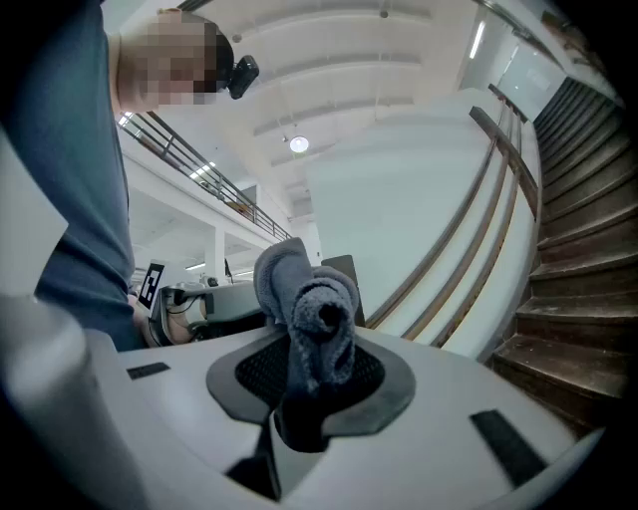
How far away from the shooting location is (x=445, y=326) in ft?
2.088

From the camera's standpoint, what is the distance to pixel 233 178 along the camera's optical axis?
4.212 metres

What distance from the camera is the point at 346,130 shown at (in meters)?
3.796

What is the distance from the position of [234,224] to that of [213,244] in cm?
80.2

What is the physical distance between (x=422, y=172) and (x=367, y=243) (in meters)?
0.677

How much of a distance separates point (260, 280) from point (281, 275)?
0.66 inches

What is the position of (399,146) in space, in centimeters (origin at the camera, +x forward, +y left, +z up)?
(92.3, -60.3, 80.4)

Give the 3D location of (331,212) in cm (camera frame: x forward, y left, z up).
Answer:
(90.8, -7.3, 24.9)

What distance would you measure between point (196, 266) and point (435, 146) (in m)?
4.752

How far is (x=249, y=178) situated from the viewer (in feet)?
14.248

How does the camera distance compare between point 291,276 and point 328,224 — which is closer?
point 291,276

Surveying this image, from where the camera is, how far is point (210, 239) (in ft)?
6.898

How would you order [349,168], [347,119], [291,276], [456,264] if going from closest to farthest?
[291,276]
[456,264]
[349,168]
[347,119]

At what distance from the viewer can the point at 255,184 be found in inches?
180.76

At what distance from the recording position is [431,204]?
2.669 ft

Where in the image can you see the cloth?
(303, 299)

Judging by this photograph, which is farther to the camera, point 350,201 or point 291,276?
point 350,201

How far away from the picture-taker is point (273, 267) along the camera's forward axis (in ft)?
0.318
